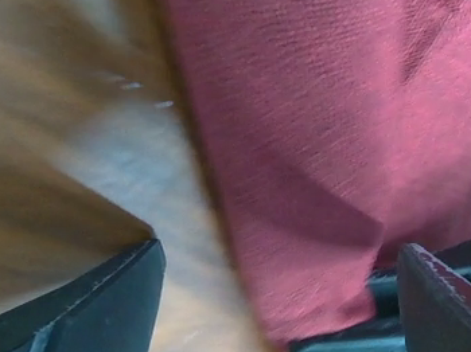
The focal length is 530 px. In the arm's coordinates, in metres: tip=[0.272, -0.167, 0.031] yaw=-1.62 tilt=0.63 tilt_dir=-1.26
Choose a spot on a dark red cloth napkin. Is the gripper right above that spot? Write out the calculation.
Dark red cloth napkin: at (412, 24)
Where the gripper would land: (272, 251)
Error right in the picture ≈ 0.057 m
Error up in the picture ≈ 0.052 m
Picture right, in the arm's axes = (cos(yaw), sin(yaw)) = (cos(-1.62), sin(-1.62)) = (-0.049, -0.999)
Picture up, in the arm's axes = (-sin(yaw), cos(yaw)) = (0.999, -0.049)
Move = error right · picture right + error up · picture up = 0.057 · (-0.049, -0.999) + 0.052 · (0.999, -0.049) = (0.049, -0.059) m
New position = tip + move = (0.272, -0.167) + (0.049, -0.059) = (0.321, -0.226) m
Distance to move = √(0.049² + (-0.059)²) = 0.077 m
Lined up (within 0.02 m)? 0.077 ≥ 0.02, so no
